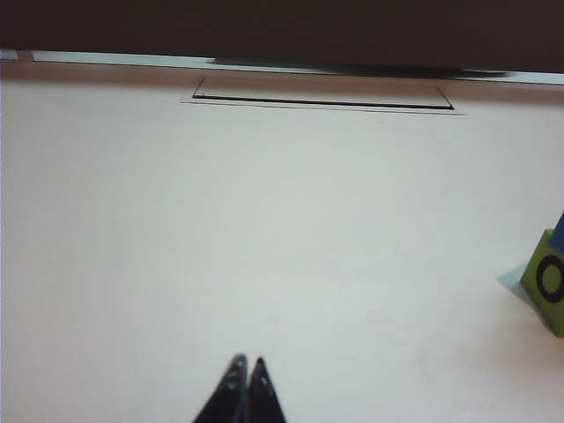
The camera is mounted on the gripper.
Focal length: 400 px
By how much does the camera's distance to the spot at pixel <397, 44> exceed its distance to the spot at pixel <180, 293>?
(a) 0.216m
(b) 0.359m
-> (b) 0.359m
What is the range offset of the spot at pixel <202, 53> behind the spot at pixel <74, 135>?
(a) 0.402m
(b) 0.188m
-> (b) 0.188m
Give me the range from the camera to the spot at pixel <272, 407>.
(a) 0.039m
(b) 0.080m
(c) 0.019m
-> (b) 0.080m
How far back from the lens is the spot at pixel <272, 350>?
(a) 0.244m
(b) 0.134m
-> (a) 0.244m
